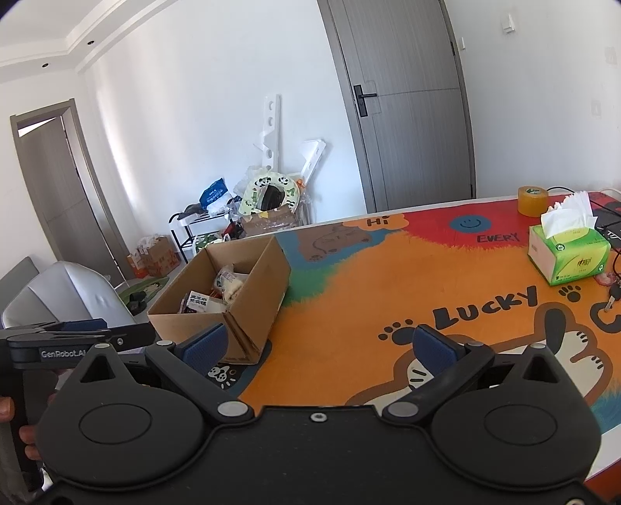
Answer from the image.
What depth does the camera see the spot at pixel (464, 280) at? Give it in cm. Depth: 41.3 cm.
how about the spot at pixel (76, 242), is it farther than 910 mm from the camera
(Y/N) Y
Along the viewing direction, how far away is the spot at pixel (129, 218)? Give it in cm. Somewhere near 245.9 cm.
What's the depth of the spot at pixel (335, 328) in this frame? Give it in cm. 40.1 cm.
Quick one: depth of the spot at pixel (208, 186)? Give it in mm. I'd estimate 2216 mm.
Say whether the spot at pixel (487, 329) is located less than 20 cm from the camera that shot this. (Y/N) N
